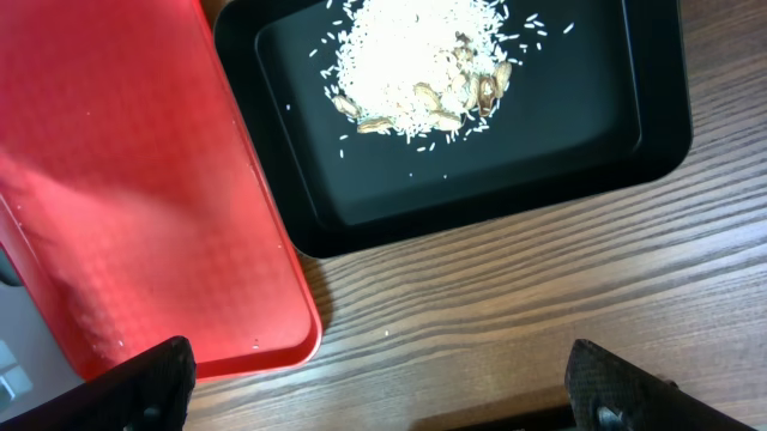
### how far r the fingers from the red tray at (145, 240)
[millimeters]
347

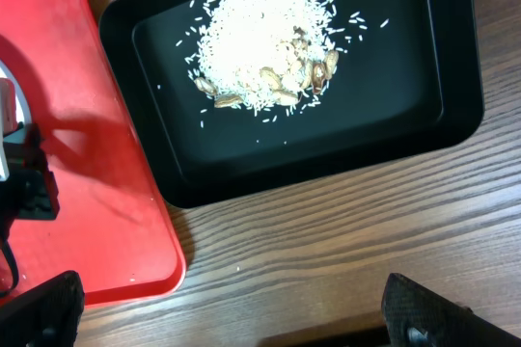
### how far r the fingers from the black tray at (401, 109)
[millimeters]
246

